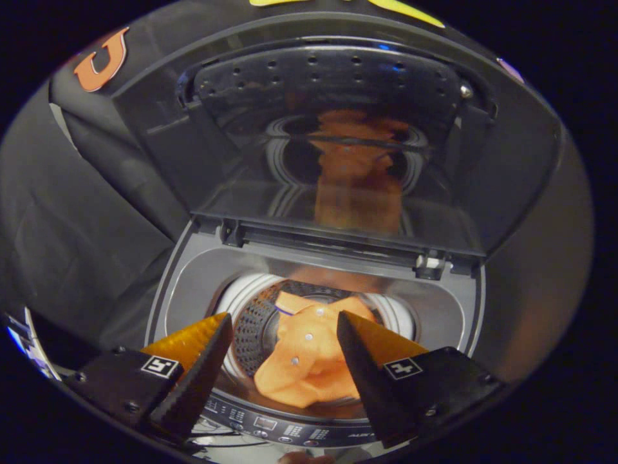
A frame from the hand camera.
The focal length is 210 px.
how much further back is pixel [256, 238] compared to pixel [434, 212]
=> 2.7 in
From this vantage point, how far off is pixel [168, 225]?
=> 36.7 in
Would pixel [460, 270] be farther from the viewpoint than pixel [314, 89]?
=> Yes
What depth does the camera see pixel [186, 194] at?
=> 7.6 in
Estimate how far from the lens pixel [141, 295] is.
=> 34.5 in
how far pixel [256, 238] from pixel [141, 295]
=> 48.2 in
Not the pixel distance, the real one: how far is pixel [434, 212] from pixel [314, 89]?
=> 5.4 in
